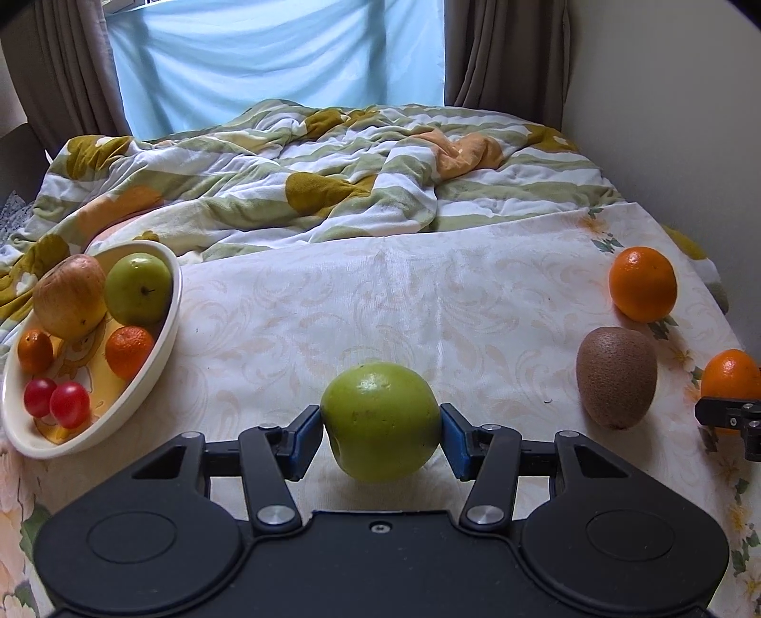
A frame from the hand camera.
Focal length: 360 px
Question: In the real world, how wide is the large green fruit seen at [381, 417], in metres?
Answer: 0.042

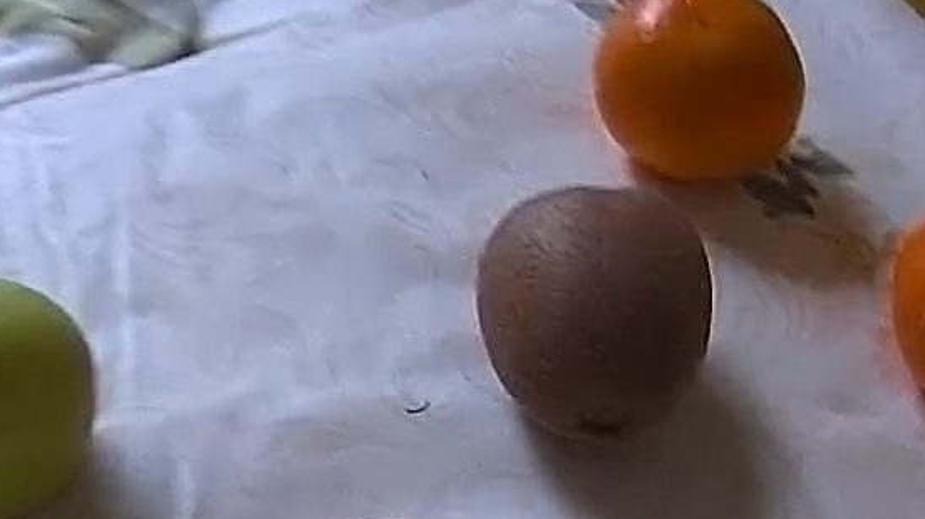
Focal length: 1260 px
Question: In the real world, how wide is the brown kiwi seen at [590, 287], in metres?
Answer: 0.050

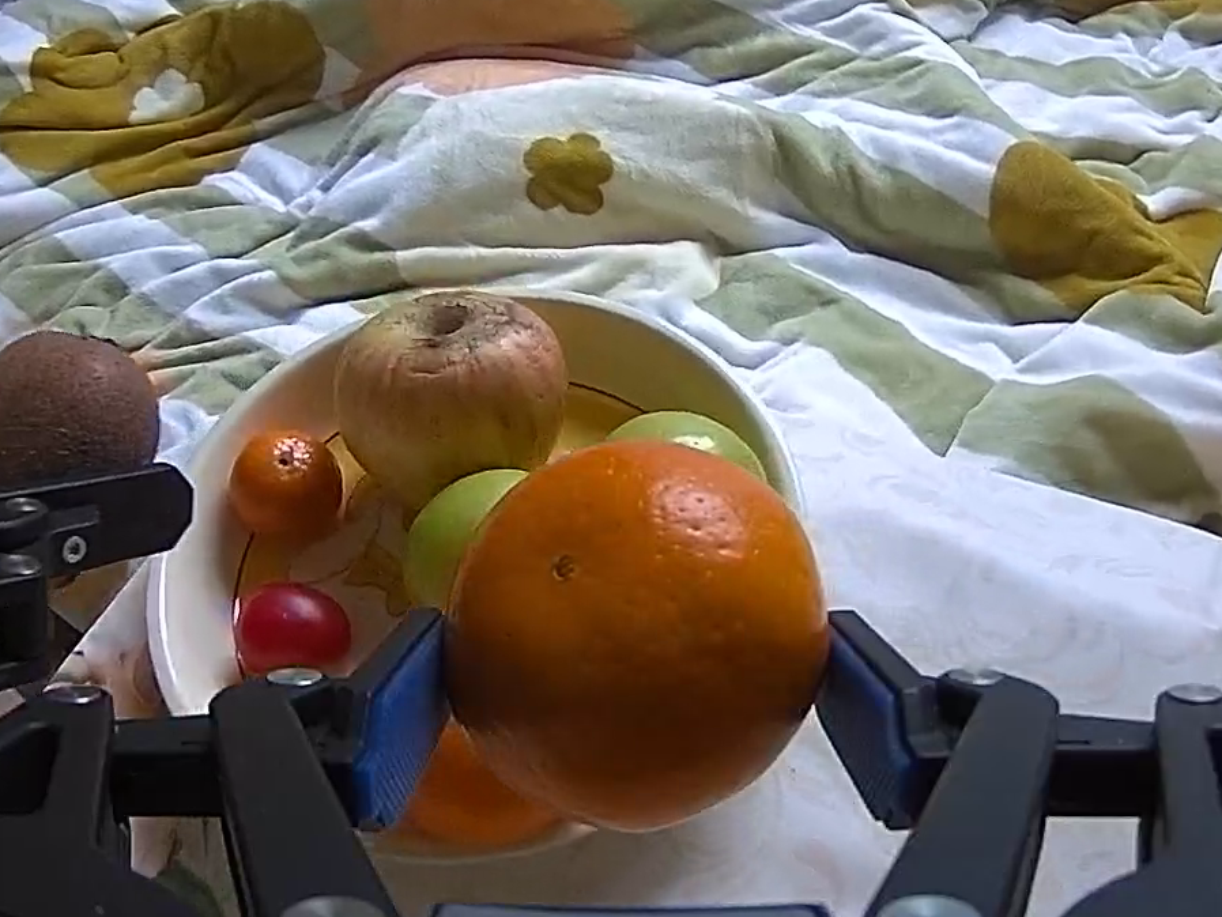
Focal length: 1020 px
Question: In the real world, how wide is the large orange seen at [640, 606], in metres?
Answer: 0.049

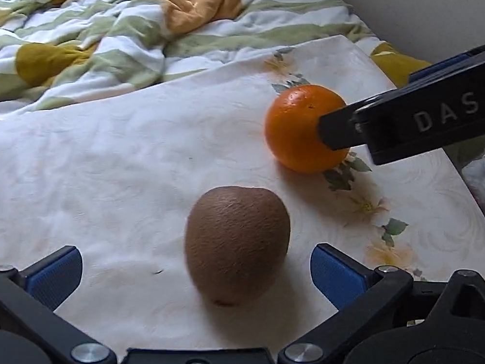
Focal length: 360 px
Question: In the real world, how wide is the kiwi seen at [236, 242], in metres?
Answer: 0.049

